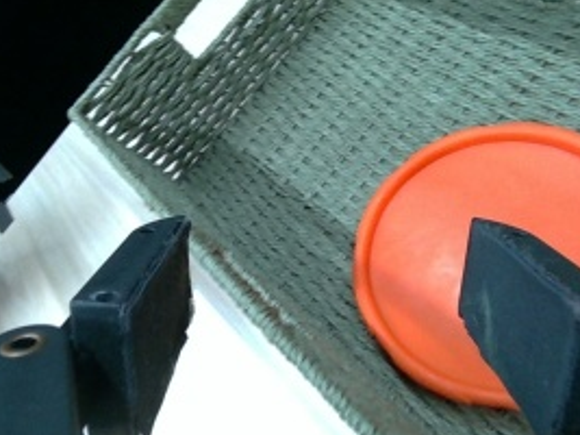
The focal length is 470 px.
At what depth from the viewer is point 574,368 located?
70 mm

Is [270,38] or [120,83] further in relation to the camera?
[270,38]

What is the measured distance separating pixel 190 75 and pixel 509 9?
226 millimetres

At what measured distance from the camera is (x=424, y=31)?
1.125ft

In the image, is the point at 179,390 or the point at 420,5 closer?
the point at 179,390

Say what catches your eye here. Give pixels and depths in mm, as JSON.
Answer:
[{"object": "orange disc", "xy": [433, 253], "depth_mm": 258}]

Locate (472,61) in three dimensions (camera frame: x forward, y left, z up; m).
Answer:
(0.314, -0.121, 0.103)

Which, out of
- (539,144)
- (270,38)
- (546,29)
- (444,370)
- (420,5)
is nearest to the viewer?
(444,370)

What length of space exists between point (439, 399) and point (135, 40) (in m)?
0.288

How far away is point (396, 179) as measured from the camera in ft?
0.909

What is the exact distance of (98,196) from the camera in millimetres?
464

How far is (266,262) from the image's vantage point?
0.330 m

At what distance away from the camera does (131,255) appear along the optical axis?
8.1 centimetres

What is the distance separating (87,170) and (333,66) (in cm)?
28.4

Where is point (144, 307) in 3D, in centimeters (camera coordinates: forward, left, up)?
(7.3, 2.3, -1.4)

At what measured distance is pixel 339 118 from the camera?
0.351m

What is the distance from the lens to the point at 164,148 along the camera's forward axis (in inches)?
14.61

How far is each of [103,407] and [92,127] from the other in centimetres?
27.0
